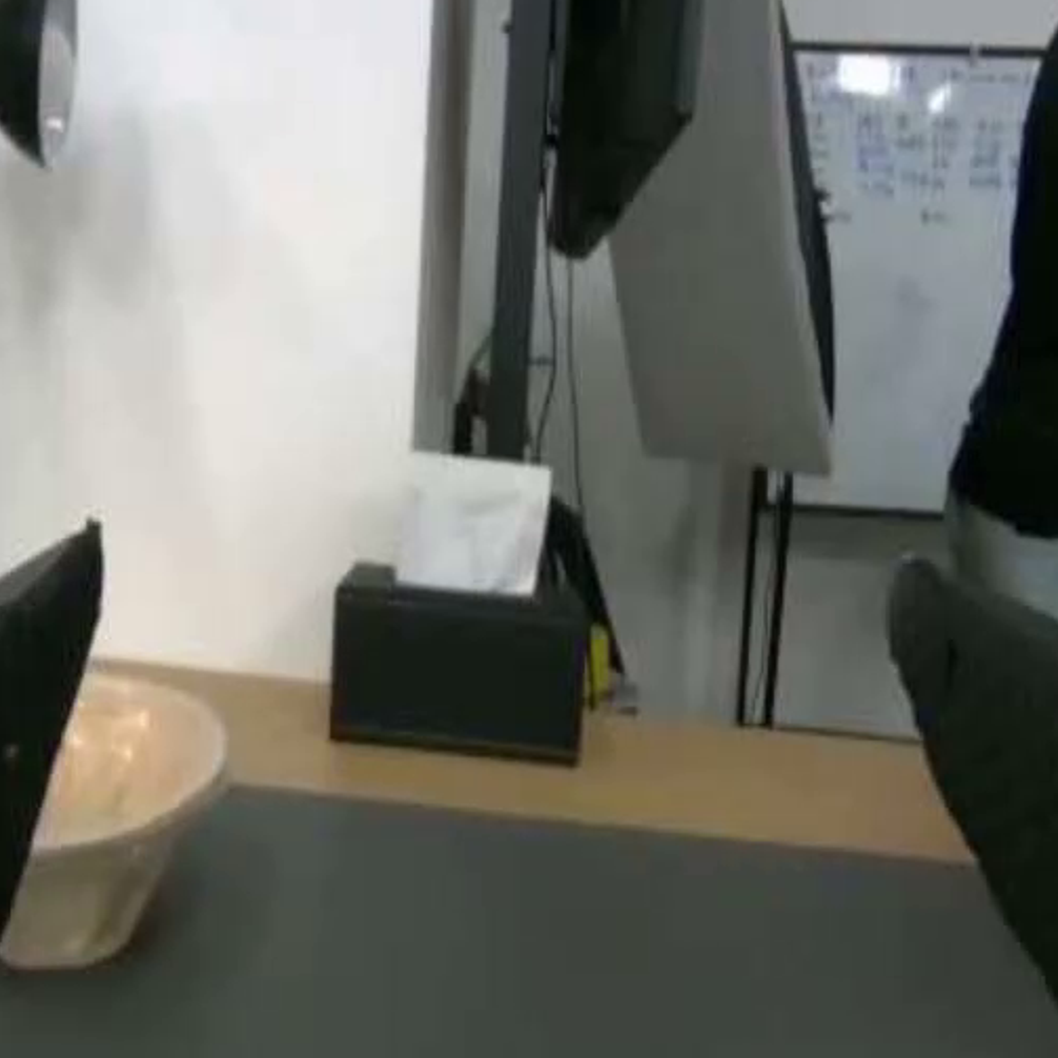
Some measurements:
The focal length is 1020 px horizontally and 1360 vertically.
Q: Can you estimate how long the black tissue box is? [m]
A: 0.20 meters
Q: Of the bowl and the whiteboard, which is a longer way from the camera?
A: the whiteboard
